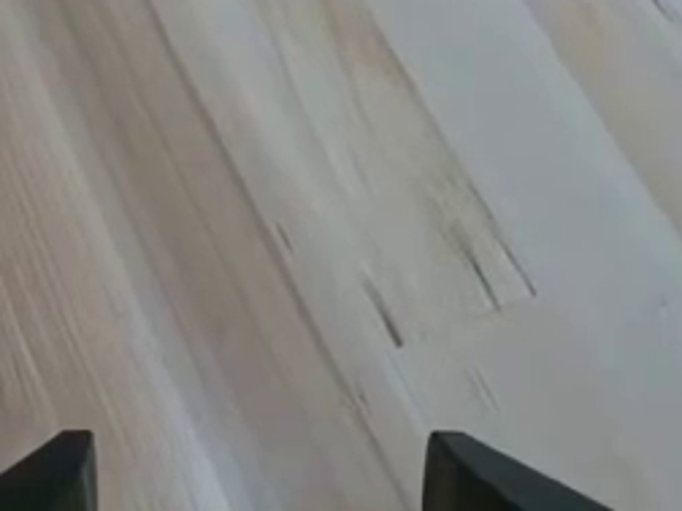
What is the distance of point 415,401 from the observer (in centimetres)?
17.2

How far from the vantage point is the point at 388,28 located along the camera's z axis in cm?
21.1

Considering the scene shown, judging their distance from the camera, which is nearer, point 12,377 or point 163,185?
point 12,377

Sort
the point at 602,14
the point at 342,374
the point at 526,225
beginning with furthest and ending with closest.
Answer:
the point at 602,14 → the point at 526,225 → the point at 342,374

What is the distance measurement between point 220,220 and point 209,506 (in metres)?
0.06

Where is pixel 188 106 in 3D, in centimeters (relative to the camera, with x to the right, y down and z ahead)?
(-3.3, -3.2, 18.8)

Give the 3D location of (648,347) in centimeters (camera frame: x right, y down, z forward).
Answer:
(6.1, 1.9, 19.0)

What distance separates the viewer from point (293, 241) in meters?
0.18

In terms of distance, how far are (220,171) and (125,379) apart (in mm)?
50

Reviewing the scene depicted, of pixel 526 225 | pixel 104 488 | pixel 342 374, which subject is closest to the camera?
pixel 104 488

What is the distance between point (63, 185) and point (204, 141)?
3.1cm

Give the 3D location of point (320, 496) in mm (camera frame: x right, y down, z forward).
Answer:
(-4, 44, 159)

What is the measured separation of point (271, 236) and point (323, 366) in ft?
0.10

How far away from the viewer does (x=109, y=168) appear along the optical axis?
0.18 metres

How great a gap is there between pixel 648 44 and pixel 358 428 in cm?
12.2

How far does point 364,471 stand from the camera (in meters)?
0.16

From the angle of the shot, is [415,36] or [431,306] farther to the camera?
[415,36]

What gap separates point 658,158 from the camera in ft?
0.70

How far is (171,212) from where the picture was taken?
0.18m

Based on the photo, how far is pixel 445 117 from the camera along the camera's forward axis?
0.20 metres

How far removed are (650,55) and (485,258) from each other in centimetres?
7.3

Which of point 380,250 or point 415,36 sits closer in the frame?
point 380,250

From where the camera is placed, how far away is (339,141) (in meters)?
0.19
